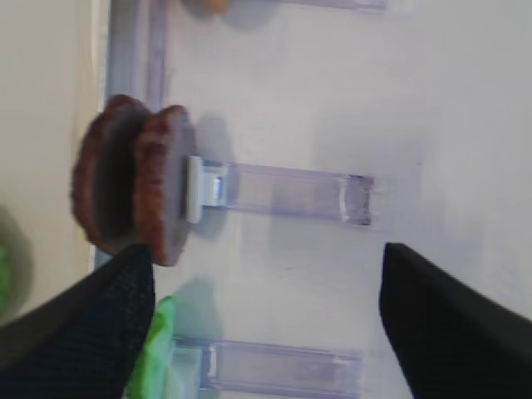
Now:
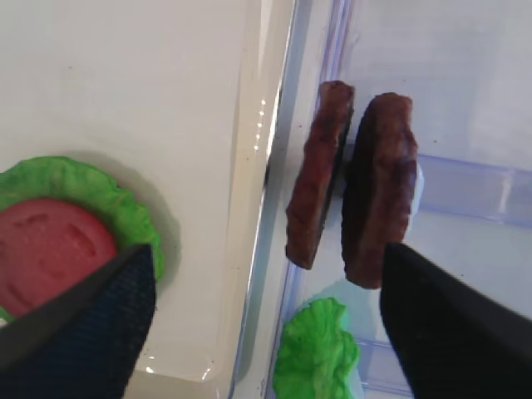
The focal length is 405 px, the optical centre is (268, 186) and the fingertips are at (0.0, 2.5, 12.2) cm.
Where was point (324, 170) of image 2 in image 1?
[91, 157]
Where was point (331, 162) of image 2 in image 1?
[98, 151]
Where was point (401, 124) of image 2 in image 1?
[160, 120]
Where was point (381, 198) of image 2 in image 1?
[140, 176]
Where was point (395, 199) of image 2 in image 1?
[147, 175]
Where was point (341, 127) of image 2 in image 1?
[110, 124]
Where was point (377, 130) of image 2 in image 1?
[144, 127]
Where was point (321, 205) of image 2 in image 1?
[90, 184]
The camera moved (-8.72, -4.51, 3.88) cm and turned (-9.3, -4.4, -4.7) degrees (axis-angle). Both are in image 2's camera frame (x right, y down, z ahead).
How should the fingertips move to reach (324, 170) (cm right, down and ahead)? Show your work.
Same point in image 1: (91, 157)
Lens distortion: small
Without the rotation = (91, 157) rotated by (9.3, 4.4, 4.7) degrees = (128, 78)
Parallax in x = 128 - 324 = -196 px
Pixels from centre = 128 - 268 = -140 px
Depth = (focal length · move right - pixels from centre · move ahead) / parallax = (405 · (-8.72) - (-140) · 3.88) / (-196) = (-3531.6 - (-543.2)) / (-196) = -2988.4 / (-196) = 15.2 cm
Right of the camera = (x - centre x) · depth / focal length = (324 - 268) · 15.2 / 405 = 2.1 cm
Down from the camera = (y - centre y) · depth / focal length = (170 - 186) · 15.2 / 405 = -0.6 cm
Offset = (right, down, depth) - fingertips = (2.1, -0.6, 15.2) - (0.0, 2.5, 12.2) = (2.1, -3.1, 3.0) cm
If I closed now, would that point be between the fingertips? no
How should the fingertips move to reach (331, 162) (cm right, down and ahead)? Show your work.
Same point in image 1: (98, 151)
Lens distortion: small
Without the rotation = (98, 151) rotated by (9.3, 4.4, 4.7) degrees = (135, 73)
Parallax in x = 135 - 331 = -196 px
Pixels from centre = 135 - 268 = -133 px
Depth = (focal length · move right - pixels from centre · move ahead) / parallax = (405 · (-8.72) - (-133) · 3.88) / (-196) = (-3531.6 - (-516.04)) / (-196) = -3015.56 / (-196) = 15.4 cm
Right of the camera = (x - centre x) · depth / focal length = (331 - 268) · 15.4 / 405 = 2.4 cm
Down from the camera = (y - centre y) · depth / focal length = (162 - 186) · 15.4 / 405 = -0.9 cm
Offset = (right, down, depth) - fingertips = (2.4, -0.9, 15.4) - (0.0, 2.5, 12.2) = (2.4, -3.4, 3.2) cm
If I closed now, would that point be between the fingertips? no
